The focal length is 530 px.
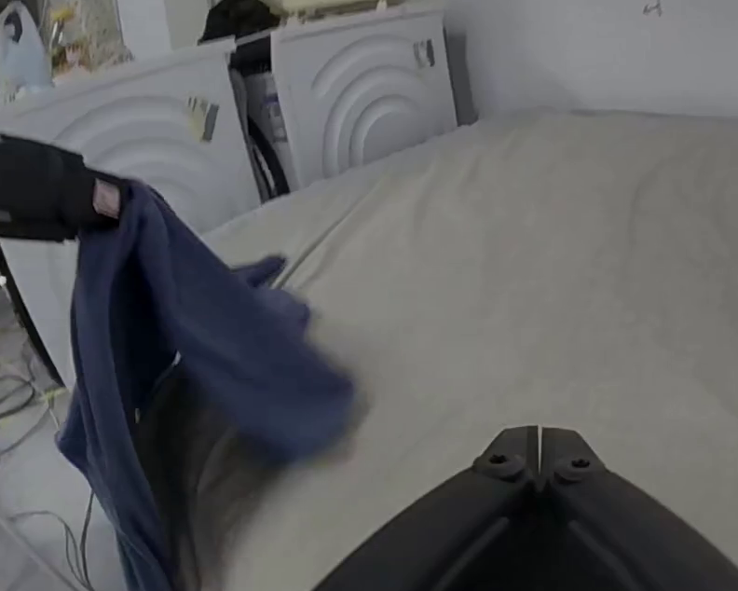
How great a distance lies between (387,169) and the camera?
1.047m

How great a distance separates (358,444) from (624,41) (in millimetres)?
1166

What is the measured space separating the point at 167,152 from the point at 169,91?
120 mm

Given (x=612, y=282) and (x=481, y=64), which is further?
(x=481, y=64)

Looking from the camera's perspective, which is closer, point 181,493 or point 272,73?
point 181,493

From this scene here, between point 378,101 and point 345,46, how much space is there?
0.171 m

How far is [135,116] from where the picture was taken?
96.8cm

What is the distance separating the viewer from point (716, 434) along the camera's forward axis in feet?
0.963

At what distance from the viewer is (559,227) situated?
2.041 feet

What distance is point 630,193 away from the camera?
0.652 metres

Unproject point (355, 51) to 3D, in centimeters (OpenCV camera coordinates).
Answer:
(-5.7, -58.9, 122.2)

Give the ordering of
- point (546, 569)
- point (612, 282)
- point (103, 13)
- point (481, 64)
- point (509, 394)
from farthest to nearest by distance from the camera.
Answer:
point (481, 64) → point (103, 13) → point (612, 282) → point (509, 394) → point (546, 569)

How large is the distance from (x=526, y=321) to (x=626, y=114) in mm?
833

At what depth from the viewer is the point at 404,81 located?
1335 mm

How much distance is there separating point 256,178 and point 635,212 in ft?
2.757

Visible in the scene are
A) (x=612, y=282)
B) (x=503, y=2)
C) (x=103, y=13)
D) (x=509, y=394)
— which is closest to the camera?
(x=509, y=394)

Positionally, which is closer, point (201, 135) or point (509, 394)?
point (509, 394)

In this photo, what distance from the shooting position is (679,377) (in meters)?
0.348

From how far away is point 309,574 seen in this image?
31.7cm

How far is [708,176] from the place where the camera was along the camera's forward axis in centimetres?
63.5

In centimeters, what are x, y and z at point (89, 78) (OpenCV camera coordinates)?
(-55.9, -36.9, 89.2)

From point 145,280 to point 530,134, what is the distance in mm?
924

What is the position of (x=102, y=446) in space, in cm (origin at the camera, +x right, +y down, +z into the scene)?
(-16.6, 9.4, 30.0)
